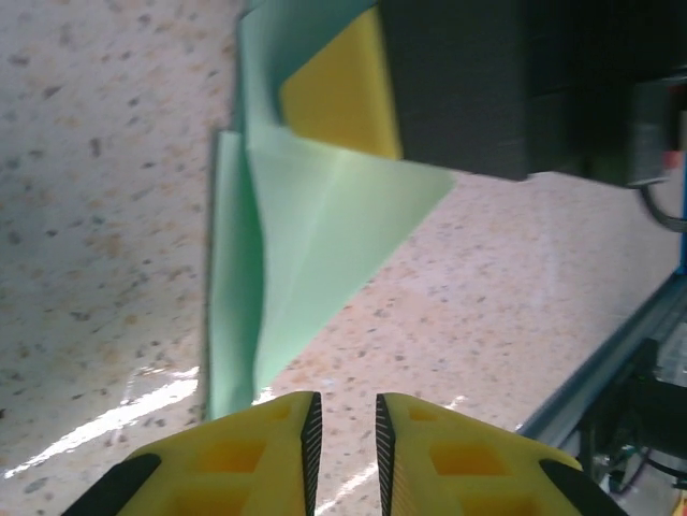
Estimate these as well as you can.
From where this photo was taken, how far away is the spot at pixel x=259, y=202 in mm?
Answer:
133 mm
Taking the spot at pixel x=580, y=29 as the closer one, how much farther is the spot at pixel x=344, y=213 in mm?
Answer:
56 mm
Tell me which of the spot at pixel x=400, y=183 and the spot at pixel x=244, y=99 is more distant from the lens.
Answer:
The spot at pixel x=400, y=183
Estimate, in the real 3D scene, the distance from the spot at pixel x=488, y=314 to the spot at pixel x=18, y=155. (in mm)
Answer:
215 mm
